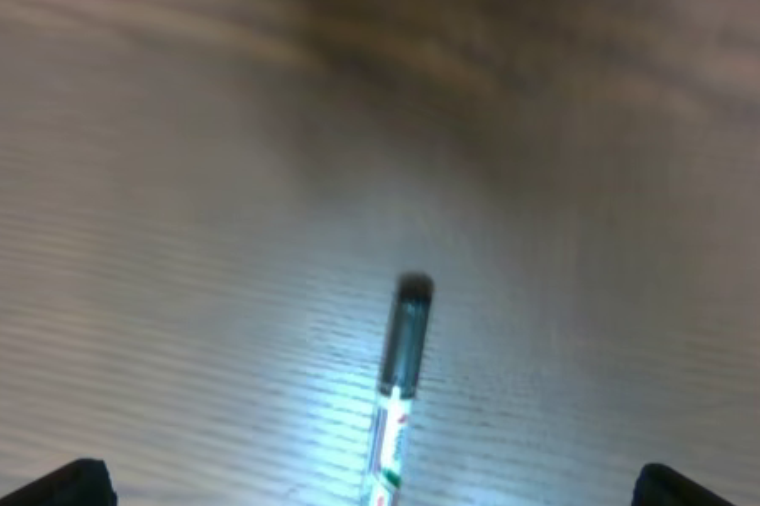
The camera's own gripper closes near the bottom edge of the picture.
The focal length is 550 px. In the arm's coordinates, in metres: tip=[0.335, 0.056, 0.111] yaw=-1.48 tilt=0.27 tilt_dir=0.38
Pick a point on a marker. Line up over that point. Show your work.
Marker: at (396, 391)
Where the gripper would land: (386, 333)
Error right in the image ≈ 0.004 m
Error up in the image ≈ -0.020 m
Image right, in the arm's axes = (cos(yaw), sin(yaw)) = (cos(-1.48), sin(-1.48)) = (0.091, -0.996)
Image up, in the arm's axes = (-sin(yaw), cos(yaw)) = (0.996, 0.091)
Move = error right × image right + error up × image up = 0.004 × (0.091, -0.996) + (-0.020) × (0.996, 0.091) = (-0.020, -0.006) m
New position = tip + move = (0.335, 0.056) + (-0.020, -0.006) = (0.315, 0.050) m
Length of the move = √((-0.020)² + (-0.006)²) = 0.021 m
Lined up to begin with (within 0.02 m)? 0.021 ≥ 0.02, so no
